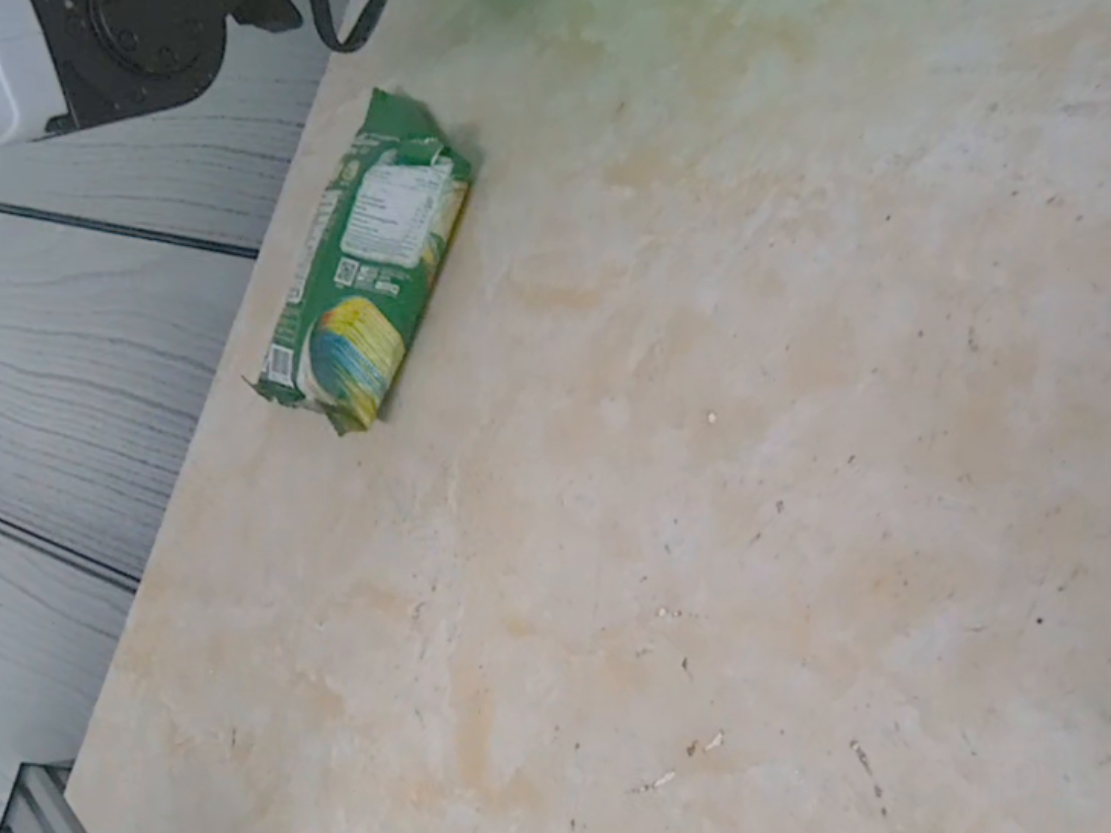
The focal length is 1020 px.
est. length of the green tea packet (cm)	15
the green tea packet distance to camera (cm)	48
